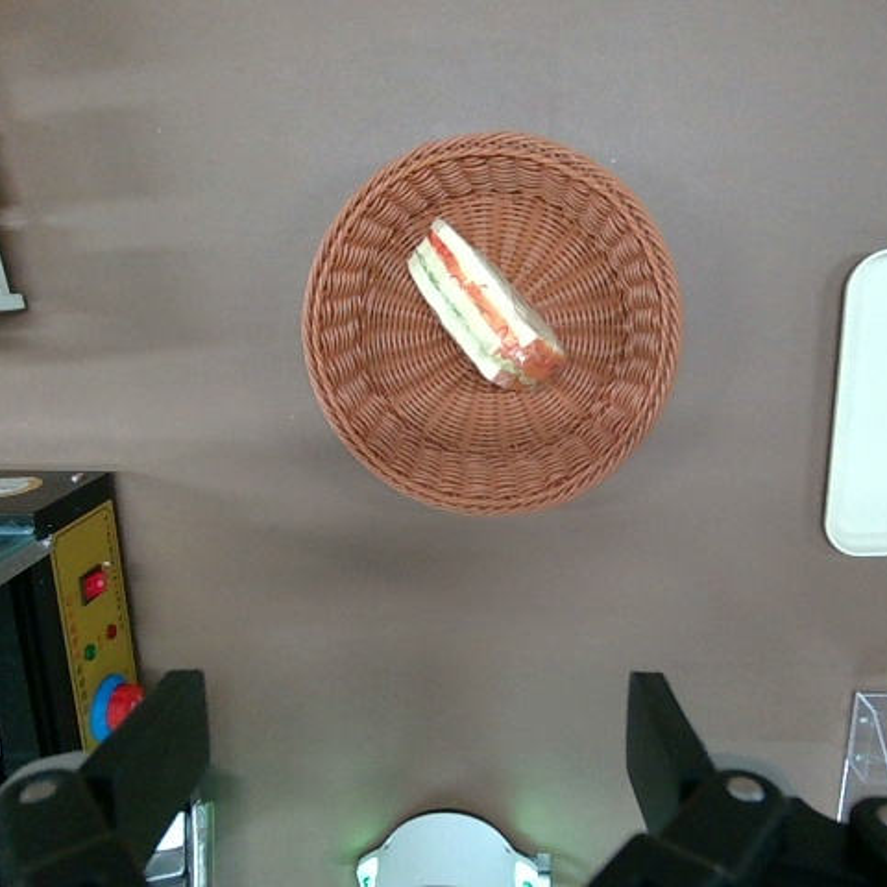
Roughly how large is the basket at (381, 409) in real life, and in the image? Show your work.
True size ≈ 29.4 cm
Edge pixels: (357, 459), (628, 188)
Size in the image = √((628 - 357)² + (459 - 188)²) = 383 px
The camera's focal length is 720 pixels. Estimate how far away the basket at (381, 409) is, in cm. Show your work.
Distance = focal length × true size / size in the image = 720 × 29.4 / 383 = 55.3 cm
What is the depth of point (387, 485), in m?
0.65
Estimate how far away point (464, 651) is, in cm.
68.8
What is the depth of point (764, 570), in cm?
65.4
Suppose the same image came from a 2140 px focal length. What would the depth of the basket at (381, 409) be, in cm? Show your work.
Distance = focal length × true size / size in the image = 2140 × 29.4 / 383 = 164.3 cm
